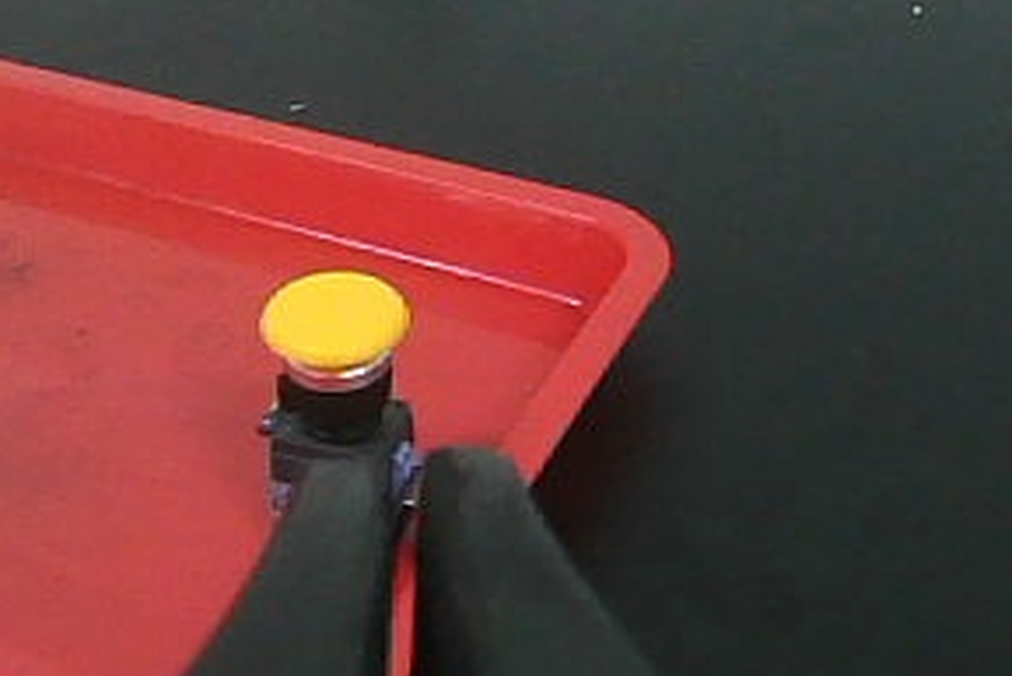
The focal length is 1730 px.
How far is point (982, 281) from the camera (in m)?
0.598
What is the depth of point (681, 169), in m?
0.669
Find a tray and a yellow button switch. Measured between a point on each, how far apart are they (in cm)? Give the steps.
Tray: pixel (1, 471), depth ~ 52.1 cm
Yellow button switch: pixel (337, 320), depth ~ 45.3 cm
Offset across the image ~ 11.5 cm
Depth offset = 52.1 - 45.3 = 6.8 cm
Straight-line distance = sqrt(offset across the image**2 + depth offset**2) = sqrt(11.5**2 + 6.8**2) = 13.4 cm
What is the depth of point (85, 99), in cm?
66.4
